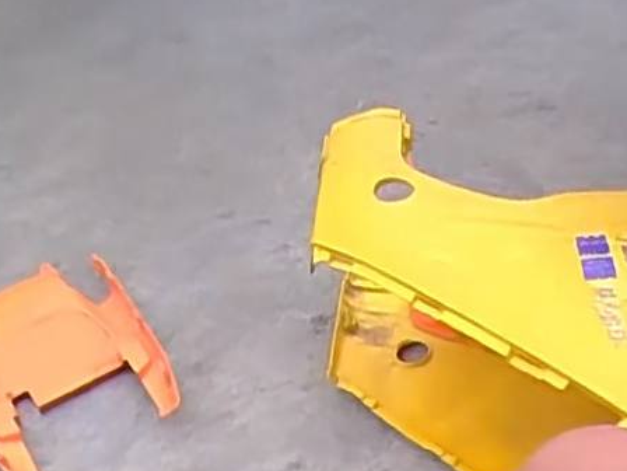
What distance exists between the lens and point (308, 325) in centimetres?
118.4

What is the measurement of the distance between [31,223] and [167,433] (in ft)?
1.89

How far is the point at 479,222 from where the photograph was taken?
878 mm

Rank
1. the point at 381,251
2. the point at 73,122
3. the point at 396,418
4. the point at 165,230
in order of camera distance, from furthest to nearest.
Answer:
the point at 73,122
the point at 165,230
the point at 396,418
the point at 381,251

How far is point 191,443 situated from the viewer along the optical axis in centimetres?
106.1

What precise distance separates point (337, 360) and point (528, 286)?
13.22 inches

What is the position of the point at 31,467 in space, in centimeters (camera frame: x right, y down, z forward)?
(-32.1, 26.4, 101.9)

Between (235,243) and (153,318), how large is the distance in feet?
0.58

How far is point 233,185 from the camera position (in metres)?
1.53

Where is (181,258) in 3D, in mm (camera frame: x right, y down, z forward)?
(-197, 34, 1328)

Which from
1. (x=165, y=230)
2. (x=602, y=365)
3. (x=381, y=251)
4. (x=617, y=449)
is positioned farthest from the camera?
(x=165, y=230)

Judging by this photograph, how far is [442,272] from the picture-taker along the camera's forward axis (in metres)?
0.82

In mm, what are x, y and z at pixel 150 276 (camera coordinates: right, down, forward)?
(-238, 60, 1303)

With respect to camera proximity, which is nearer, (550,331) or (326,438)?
(550,331)

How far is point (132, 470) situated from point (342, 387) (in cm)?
26.3

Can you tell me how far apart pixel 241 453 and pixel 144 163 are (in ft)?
2.25

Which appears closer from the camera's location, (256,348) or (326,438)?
(326,438)

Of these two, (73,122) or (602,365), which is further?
(73,122)

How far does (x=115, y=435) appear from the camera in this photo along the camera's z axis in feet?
3.58

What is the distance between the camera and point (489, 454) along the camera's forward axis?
92.8 centimetres

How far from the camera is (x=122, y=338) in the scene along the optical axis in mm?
1185

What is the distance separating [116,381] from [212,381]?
129 millimetres

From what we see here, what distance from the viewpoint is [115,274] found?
52.50 inches
